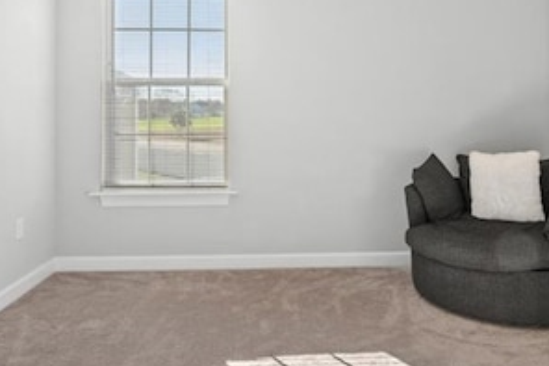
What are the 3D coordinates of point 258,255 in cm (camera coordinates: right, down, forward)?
(-10, 52, 456)

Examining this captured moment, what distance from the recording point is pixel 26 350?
3192mm

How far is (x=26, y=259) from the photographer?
415cm

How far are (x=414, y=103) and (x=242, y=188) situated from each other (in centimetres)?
144

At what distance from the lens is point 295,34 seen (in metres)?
4.33

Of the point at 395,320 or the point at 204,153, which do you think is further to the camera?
the point at 204,153

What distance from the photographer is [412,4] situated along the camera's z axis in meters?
4.28

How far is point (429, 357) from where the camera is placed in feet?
9.64

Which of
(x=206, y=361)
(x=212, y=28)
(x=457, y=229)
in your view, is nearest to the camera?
(x=206, y=361)

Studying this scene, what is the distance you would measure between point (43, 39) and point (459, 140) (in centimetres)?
308

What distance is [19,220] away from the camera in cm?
399

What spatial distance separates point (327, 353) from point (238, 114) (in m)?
2.00

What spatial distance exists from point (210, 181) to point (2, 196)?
55.0 inches

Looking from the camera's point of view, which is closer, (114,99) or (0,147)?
(0,147)

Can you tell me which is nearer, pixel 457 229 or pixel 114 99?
pixel 457 229

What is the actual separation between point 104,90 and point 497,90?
2.94 m

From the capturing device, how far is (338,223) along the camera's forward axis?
14.8 feet

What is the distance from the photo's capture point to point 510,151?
440 centimetres

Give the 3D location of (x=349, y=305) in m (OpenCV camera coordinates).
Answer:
(0.47, 0.73, 3.71)

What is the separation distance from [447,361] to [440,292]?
0.70 metres

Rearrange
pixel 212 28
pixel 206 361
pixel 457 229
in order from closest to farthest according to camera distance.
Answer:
pixel 206 361
pixel 457 229
pixel 212 28

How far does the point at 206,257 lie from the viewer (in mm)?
4563

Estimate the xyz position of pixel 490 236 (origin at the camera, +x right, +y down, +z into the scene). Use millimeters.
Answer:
(1253, 303, 3419)
